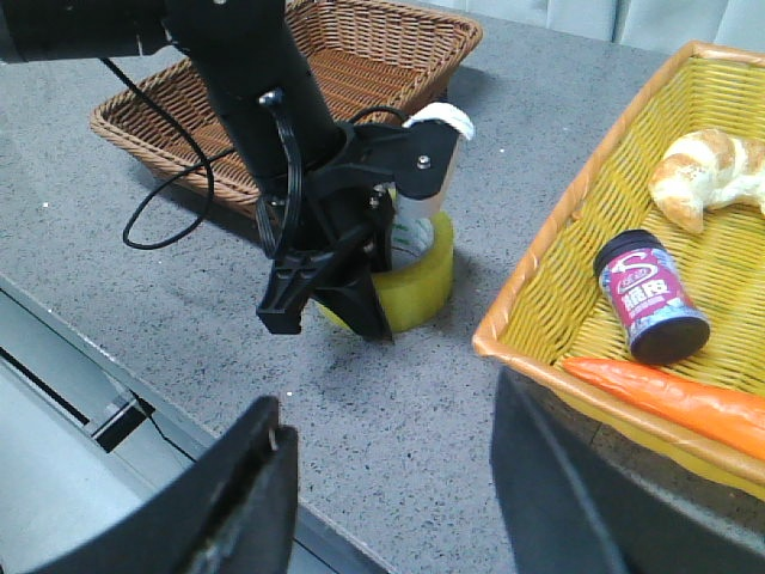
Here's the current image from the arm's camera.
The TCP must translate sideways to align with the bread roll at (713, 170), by 24.2 centimeters to the right.
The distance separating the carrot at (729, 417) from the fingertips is 27.2 centimeters.
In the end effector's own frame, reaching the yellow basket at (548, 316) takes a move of 10.3 centimeters to the right, 8.7 centimeters down and 24.5 centimeters forward.
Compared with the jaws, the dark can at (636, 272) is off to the right.
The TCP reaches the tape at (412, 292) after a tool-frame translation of 1.8 centimeters to the right, 7.9 centimeters down and 26.7 centimeters forward.
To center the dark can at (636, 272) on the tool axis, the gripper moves 15.8 centimeters to the right and 6.0 centimeters down.
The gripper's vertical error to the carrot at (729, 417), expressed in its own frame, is 11.1 centimeters down.
